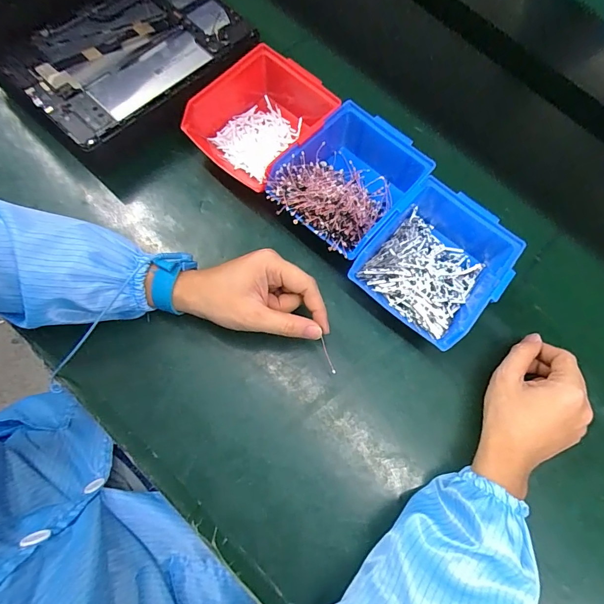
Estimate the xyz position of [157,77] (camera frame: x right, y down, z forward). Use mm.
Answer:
(-156, -245, 419)

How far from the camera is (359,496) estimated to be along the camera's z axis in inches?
13.76

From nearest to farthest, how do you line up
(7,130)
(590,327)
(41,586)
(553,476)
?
(41,586), (553,476), (590,327), (7,130)

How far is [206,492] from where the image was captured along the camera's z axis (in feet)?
1.14

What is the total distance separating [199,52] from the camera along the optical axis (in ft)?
1.41

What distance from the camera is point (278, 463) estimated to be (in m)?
0.36

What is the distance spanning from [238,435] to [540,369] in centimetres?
30.7

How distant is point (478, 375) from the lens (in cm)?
38.9

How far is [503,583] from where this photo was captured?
0.28m

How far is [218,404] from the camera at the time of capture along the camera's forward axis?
37.1 cm

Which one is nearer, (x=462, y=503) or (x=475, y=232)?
(x=462, y=503)

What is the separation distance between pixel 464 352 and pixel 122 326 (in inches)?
13.96

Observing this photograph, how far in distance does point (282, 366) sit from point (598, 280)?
382 mm

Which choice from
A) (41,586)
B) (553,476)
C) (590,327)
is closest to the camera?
(41,586)

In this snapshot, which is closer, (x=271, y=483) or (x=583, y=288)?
(x=271, y=483)

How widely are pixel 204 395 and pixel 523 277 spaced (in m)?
0.38

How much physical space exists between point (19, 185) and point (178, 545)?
1.419ft

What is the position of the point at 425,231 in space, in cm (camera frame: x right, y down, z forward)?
(14.3, -8.1, 42.6)

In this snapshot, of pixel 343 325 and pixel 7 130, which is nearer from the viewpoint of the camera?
pixel 343 325

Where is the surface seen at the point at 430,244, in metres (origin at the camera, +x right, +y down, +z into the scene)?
(0.146, -0.065, 0.418)

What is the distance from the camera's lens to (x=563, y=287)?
0.43 metres

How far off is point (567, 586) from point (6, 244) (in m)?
0.57

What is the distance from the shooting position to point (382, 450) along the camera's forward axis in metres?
0.36
